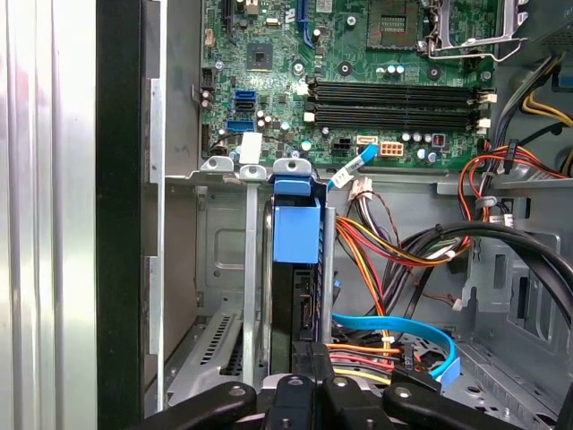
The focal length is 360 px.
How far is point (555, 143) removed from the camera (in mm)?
311

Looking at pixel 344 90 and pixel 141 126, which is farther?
pixel 344 90

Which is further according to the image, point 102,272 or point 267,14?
point 267,14

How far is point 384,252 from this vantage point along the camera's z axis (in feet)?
0.810

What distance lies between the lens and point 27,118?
0.475ft

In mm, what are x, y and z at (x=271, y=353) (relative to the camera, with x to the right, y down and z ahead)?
(-7, 66, 174)

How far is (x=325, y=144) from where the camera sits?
300 millimetres

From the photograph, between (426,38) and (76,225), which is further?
(426,38)

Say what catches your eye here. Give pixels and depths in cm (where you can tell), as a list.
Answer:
- disk [295, 300]: 17.2 cm
- blue ribbon cable [404, 328]

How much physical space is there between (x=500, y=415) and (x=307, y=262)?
15.5 centimetres

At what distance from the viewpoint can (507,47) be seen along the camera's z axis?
0.277 metres

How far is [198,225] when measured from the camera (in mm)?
320

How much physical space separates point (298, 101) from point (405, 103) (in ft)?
0.291

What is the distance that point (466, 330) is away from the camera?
324mm

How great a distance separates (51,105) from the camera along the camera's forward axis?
5.71 inches

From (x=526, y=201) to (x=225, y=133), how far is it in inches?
9.36

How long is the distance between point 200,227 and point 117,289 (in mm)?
171

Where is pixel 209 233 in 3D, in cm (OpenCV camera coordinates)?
(-7.0, 1.2, 32.2)
